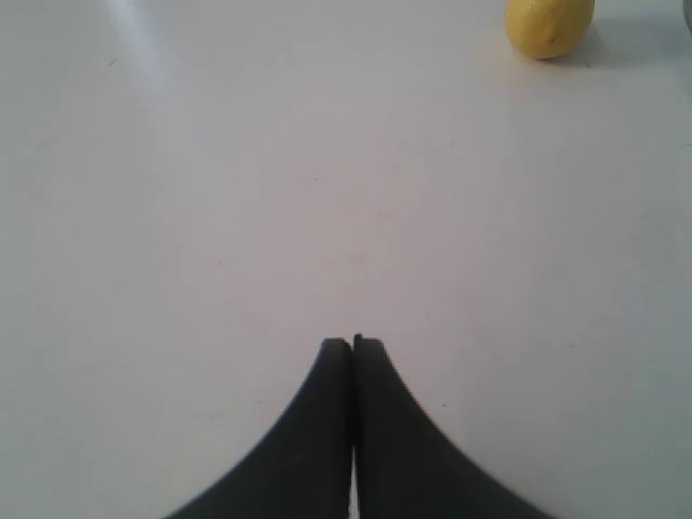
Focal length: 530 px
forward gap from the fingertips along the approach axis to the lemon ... 26.5 centimeters
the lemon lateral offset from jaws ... Right 12.5 centimeters
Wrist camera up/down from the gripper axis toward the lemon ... Up
